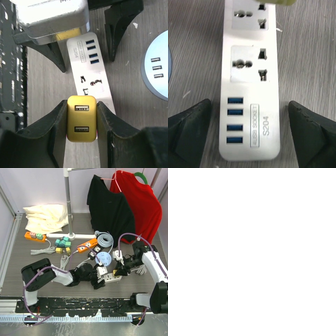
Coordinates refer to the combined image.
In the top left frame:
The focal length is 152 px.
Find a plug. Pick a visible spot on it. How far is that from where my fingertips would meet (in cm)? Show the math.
Where the fingertips would meet: pixel (81, 104), depth ≈ 14.9 cm
Plug: pixel (81, 119), depth ≈ 12.8 cm
Ahead = object depth − fingertip depth = 12.8 − 14.9 = -2.1 cm
Right of the fingertips ≈ 0.1 cm
Down from the fingertips ≈ 1.1 cm
Total distance = √(ahead² + right² + down²) = √((-2.1)² + 0.1² + 1.1²) = 2.4 cm
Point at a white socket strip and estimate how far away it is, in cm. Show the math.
Pixel: (88, 67)
Edges: (74, 80), (105, 72)
Size in the image = √((105 − 74)² + (80 − 72)²) = 32 px
Real size ≈ 4.8 cm
Depth = focal length × real size / size in the image = 152 × 4.8 / 32 = 22.8 cm
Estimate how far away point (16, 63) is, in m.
0.276
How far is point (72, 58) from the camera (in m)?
0.231
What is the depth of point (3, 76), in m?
0.278
